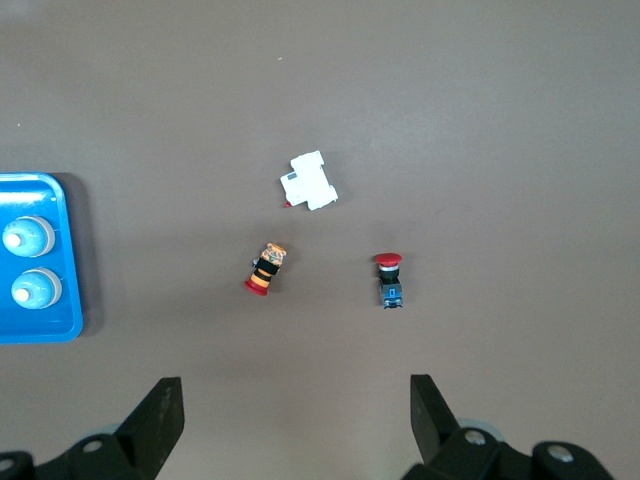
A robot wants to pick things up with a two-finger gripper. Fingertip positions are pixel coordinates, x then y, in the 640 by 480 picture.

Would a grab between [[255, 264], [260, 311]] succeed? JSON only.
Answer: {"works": false, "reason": "finger_hits_object"}

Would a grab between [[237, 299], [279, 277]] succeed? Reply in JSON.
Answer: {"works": false, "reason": "slips"}

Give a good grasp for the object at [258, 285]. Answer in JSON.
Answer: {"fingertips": [[249, 257], [283, 274]]}

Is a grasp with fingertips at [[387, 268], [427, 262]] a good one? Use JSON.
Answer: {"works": false, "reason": "finger_hits_object"}

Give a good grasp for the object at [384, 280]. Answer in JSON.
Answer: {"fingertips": [[372, 279], [404, 277]]}

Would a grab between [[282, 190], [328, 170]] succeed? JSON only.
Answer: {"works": true}

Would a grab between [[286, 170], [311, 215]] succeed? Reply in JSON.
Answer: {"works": true}

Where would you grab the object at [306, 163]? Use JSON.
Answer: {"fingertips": [[280, 194], [331, 172]]}

